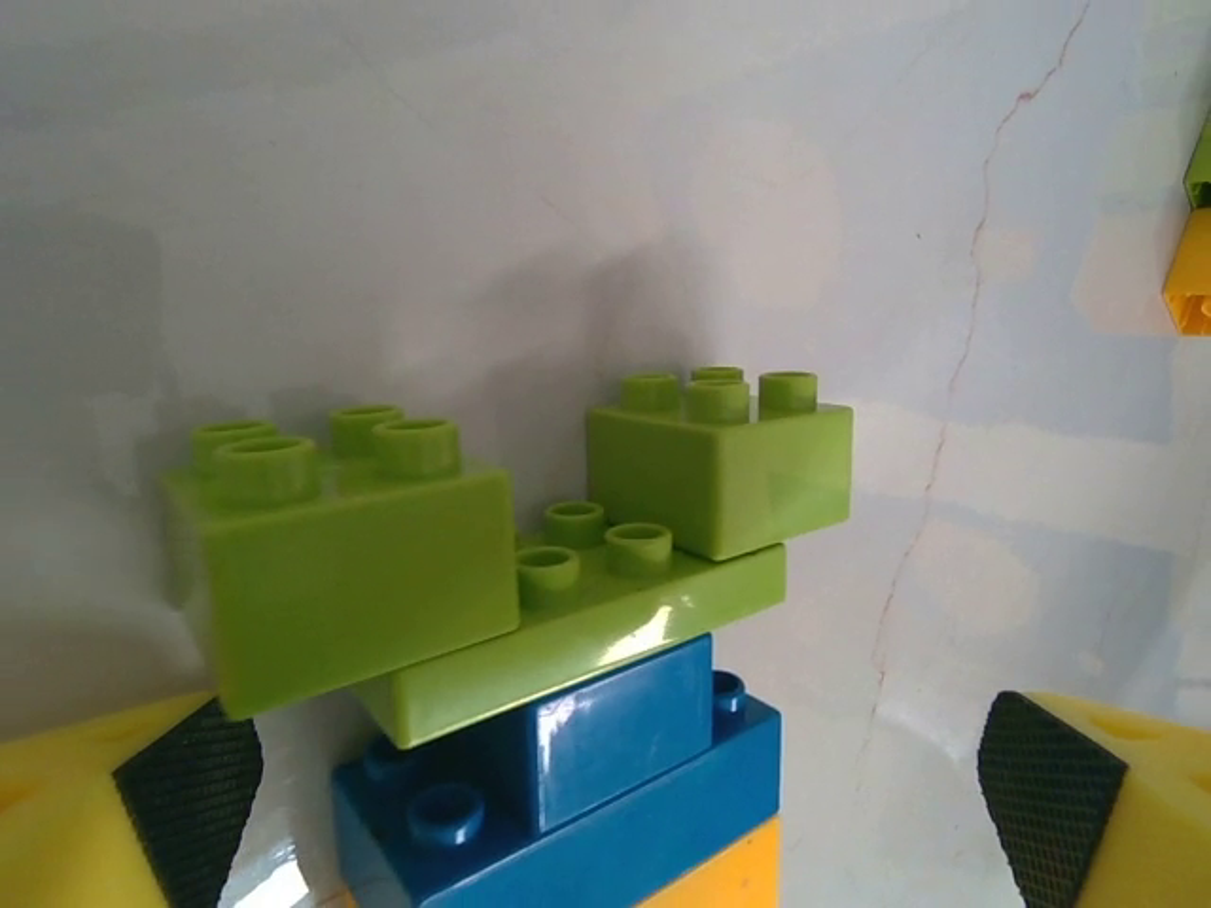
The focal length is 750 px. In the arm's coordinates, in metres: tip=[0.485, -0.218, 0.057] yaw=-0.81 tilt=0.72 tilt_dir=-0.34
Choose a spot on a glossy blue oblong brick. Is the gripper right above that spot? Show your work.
Glossy blue oblong brick: pixel (564, 751)
Where the gripper would land: (603, 719)
Offset right in the picture ≈ -0.006 m
Offset up in the picture ≈ -0.002 m
Picture right, in the arm's axes = (cos(yaw), sin(yaw)) = (cos(-0.81), sin(-0.81)) = (0.689, -0.724)
Picture up, in the arm's axes = (-sin(yaw), cos(yaw)) = (0.724, 0.689)
Move = offset right · picture right + offset up · picture up = -0.006 · (0.689, -0.724) + (-0.002) · (0.724, 0.689) = (-0.006, 0.003) m
New position = tip + move = (0.485, -0.218) + (-0.006, 0.003) = (0.479, -0.215) m
Length of the move = √((-0.006)² + 0.003²) = 0.007 m
Lined up (within 0.02 m)? 0.007 < 0.02, so yes
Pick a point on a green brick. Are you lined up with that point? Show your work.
Green brick: pixel (742, 473)
Where the gripper would land: (603, 719)
Offset right in the picture ≈ 0.024 m
Offset up in the picture ≈ 0.030 m
Picture right, in the arm's axes = (cos(yaw), sin(yaw)) = (cos(-0.81), sin(-0.81)) = (0.689, -0.724)
Picture up, in the arm's axes = (-sin(yaw), cos(yaw)) = (0.724, 0.689)
Move = offset right · picture right + offset up · picture up = 0.024 · (0.689, -0.724) + 0.030 · (0.724, 0.689) = (0.038, 0.003) m
New position = tip + move = (0.485, -0.218) + (0.038, 0.003) = (0.523, -0.215) m
Length of the move = √(0.038² + 0.003²) = 0.038 m
Lined up (within 0.02 m)? 0.038 ≥ 0.02, so no
